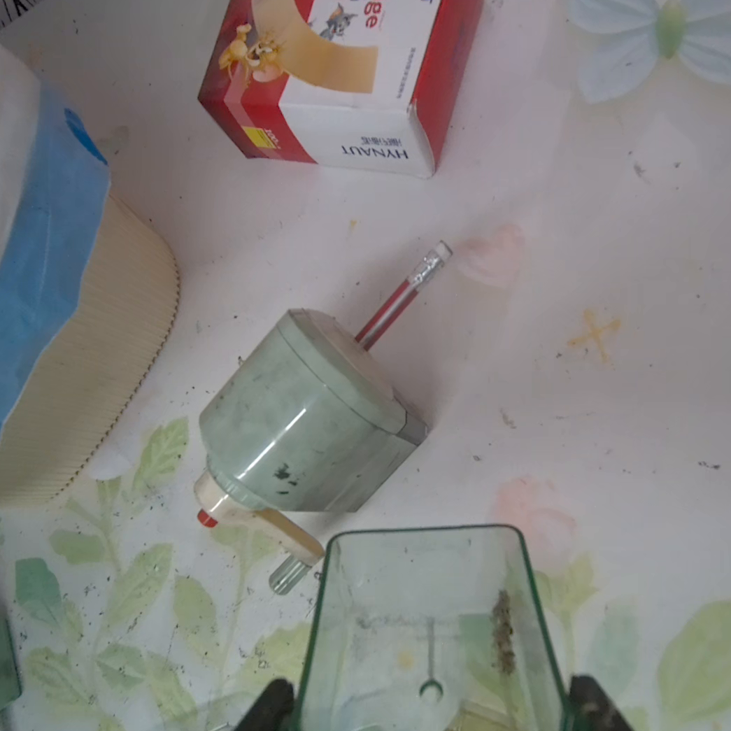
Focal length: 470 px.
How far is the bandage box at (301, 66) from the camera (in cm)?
26.2
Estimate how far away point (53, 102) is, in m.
0.190
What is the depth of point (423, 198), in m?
0.265
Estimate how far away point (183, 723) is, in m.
0.256
